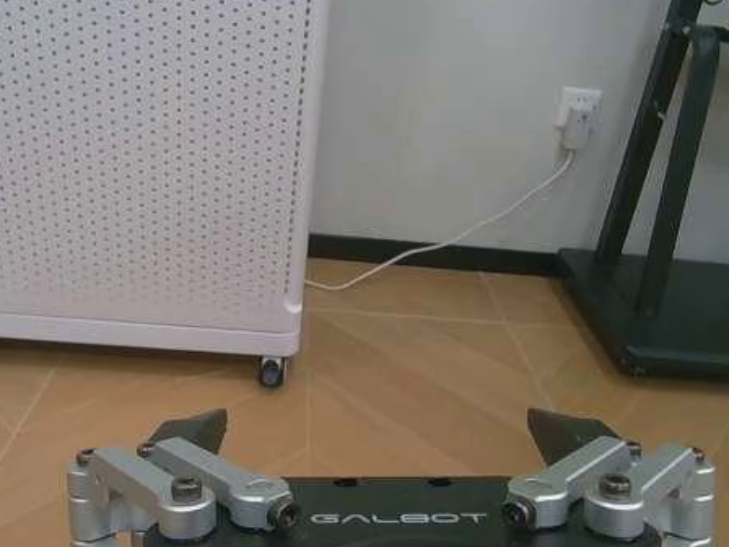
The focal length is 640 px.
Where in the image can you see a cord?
(433, 248)

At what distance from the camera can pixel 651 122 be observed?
49.82 inches

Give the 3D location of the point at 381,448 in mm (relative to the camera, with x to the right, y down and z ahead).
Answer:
(25, 254, 933)

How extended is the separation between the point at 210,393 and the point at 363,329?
0.34 m

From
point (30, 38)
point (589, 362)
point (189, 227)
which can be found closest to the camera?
point (30, 38)

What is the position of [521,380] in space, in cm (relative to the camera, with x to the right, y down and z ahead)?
(27.7, 18.9, 114.0)

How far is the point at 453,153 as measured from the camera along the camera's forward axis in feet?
4.59

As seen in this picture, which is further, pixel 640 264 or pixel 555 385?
pixel 640 264

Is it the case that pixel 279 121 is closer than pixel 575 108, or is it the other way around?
pixel 279 121

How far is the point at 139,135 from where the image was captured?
0.84 m

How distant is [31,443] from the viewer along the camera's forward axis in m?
0.85

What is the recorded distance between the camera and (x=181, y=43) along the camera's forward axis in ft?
2.59

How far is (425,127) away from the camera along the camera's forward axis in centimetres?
136.9

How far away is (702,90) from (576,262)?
43.7 cm

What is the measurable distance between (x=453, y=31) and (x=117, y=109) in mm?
732

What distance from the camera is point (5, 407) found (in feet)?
2.96

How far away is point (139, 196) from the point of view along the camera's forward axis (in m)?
0.87

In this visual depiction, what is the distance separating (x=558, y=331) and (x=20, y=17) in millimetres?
1073
